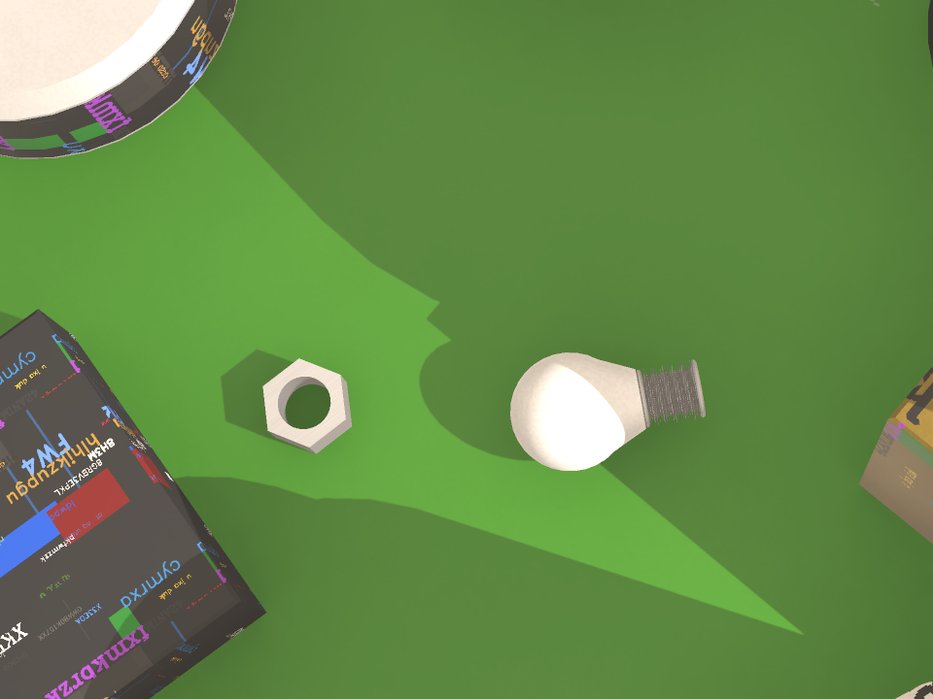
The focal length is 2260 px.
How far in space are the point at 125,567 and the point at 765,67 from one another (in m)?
0.166

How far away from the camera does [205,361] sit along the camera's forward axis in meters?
0.470

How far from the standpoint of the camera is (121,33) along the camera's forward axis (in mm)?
449

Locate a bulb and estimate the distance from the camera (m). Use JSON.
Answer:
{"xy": [594, 407], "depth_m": 0.437}

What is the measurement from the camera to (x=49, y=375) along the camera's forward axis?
0.444 meters

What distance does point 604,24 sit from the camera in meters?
0.476

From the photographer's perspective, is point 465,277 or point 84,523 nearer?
point 84,523

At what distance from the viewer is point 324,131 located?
477 millimetres

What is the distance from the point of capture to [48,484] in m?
0.440

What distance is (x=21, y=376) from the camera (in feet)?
1.459

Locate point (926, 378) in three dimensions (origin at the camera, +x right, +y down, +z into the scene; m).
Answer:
(0.077, 0.005, 0.378)

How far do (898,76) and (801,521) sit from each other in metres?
0.095

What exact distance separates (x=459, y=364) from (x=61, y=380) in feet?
0.264

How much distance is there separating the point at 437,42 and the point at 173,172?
0.062 metres

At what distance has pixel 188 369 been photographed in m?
0.470

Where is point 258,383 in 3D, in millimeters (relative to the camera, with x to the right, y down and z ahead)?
(-43, 7, 468)

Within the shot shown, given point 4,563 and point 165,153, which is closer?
point 4,563
